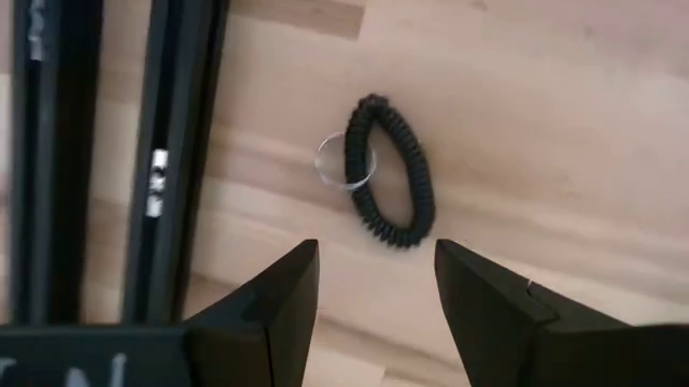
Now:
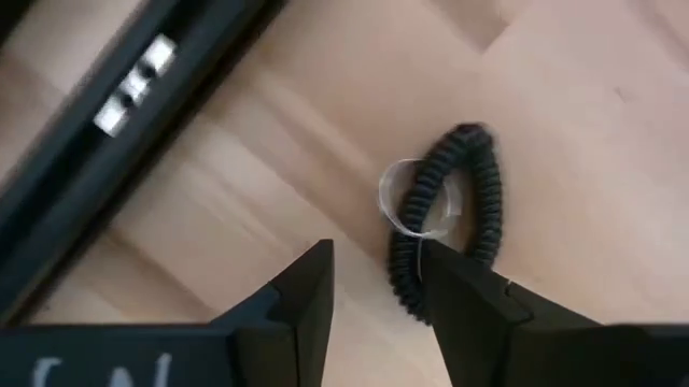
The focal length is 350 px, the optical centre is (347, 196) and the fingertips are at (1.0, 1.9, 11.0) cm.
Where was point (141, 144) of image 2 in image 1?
[178, 213]
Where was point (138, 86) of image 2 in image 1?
[158, 181]
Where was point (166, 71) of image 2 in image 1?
[168, 164]
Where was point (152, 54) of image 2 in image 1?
[156, 161]
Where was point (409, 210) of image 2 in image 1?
[351, 172]
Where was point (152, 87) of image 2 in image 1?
[165, 177]
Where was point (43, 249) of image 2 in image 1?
[160, 301]
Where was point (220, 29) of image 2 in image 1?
[184, 126]
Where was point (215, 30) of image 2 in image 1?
[182, 128]
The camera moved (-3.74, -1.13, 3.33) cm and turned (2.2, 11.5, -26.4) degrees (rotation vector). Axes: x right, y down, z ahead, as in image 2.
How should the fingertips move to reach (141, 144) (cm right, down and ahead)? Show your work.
Match in image 1: (178, 213)
Lens distortion: small
Without the rotation = (178, 213) rotated by (-2.2, -11.5, 26.4) degrees = (92, 125)
Parallax in x = 92 − 141 = -49 px
Pixels from centre = 92 − 347 = -255 px
Depth = (focal length × move right − pixels from centre × move ahead) / parallax = (350 × (-3.74) − (-255) × 3.33) / (-49) = (-1309 − (-849.15)) / (-49) = -459.85 / (-49) = 9.4 cm
Right of the camera = (x − centre x) × depth / focal length = (141 − 347) × 9.4 / 350 = -5.5 cm
Down from the camera = (y − centre y) × depth / focal length = (144 − 196) × 9.4 / 350 = -1.4 cm
From the fingertips = (right, down, depth) − fingertips = (-5.5, -1.4, 9.4) − (1.0, 1.9, 11.0) = (-6.5, -3.3, -1.6) cm
Between the fingers? no
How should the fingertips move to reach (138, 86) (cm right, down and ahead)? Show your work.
Match in image 1: (158, 181)
Lens distortion: small
Without the rotation = (158, 181) rotated by (-2.2, -11.5, 26.4) degrees = (87, 82)
Parallax in x = 87 − 138 = -51 px
Pixels from centre = 87 − 347 = -260 px
Depth = (focal length × move right − pixels from centre × move ahead) / parallax = (350 × (-3.74) − (-260) × 3.33) / (-51) = (-1309 − (-865.8)) / (-51) = -443.2 / (-51) = 8.7 cm
Right of the camera = (x − centre x) × depth / focal length = (138 − 347) × 8.7 / 350 = -5.2 cm
Down from the camera = (y − centre y) × depth / focal length = (86 − 196) × 8.7 / 350 = -2.7 cm
From the fingertips = (right, down, depth) − fingertips = (-5.2, -2.7, 8.7) − (1.0, 1.9, 11.0) = (-6.2, -4.6, -2.3) cm
Between the fingers? no
